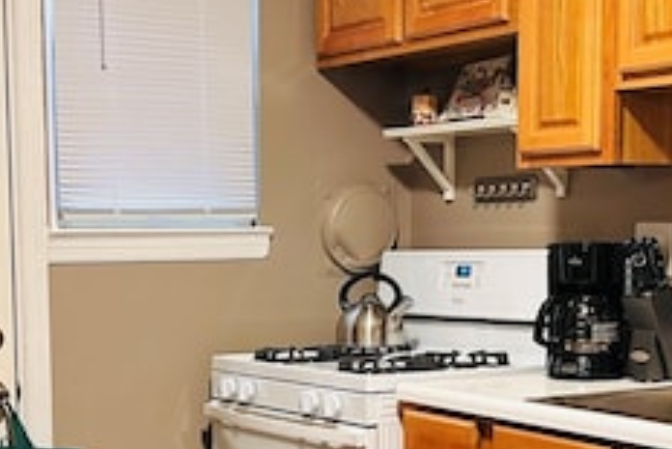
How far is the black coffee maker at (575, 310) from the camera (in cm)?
314.1
